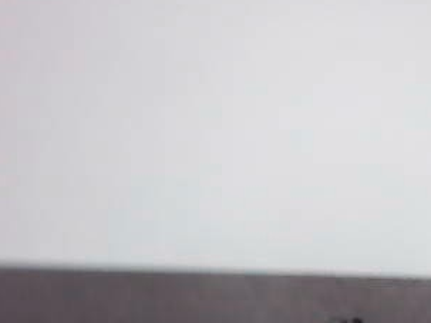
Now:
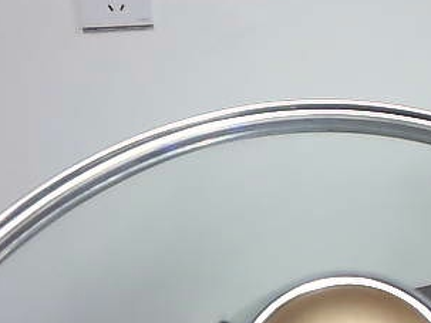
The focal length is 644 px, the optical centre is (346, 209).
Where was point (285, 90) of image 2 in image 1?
[248, 0]
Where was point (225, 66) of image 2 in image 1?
out of view
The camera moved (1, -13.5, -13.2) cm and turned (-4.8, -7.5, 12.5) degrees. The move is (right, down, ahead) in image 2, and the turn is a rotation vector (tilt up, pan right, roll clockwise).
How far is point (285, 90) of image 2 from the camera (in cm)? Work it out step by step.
Match in image 1: (248, 0)
Lens distortion: small
With the camera's turn undone = (248, 0) rotated by (4.8, 7.5, -12.5) degrees = (282, -39)
Parallax in y = -39 - 90 = -129 px
Pixels from centre = -39 - 209 = -248 px
Depth = (focal length * move down - pixels from centre * move ahead) / parallax = (644 * (-13.5) - (-248) * (-13.2)) / (-129) = (-8694 - 3273.6) / (-129) = -11967.6 / (-129) = 92.8 cm
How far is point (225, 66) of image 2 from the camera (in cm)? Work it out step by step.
Match in image 1: out of view, so can't triangulate
Depth by eye: about 88.6 cm
